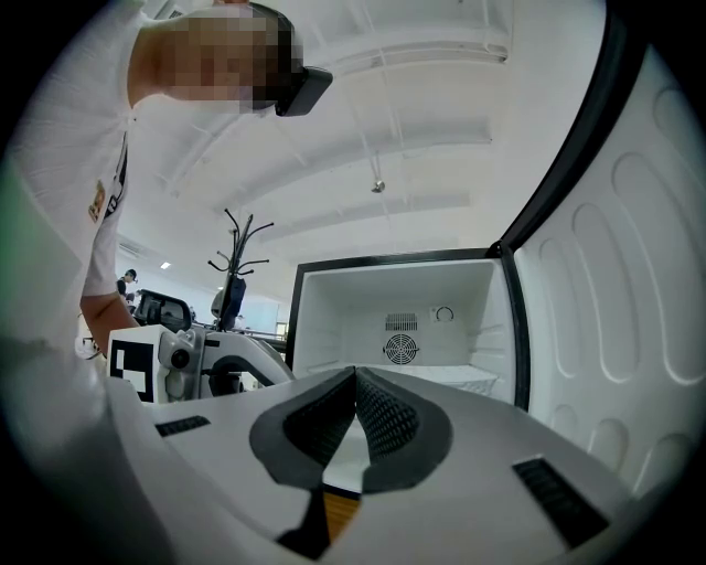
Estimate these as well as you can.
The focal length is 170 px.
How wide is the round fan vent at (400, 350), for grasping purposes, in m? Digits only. 0.086
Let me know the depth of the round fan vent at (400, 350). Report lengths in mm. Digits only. 452
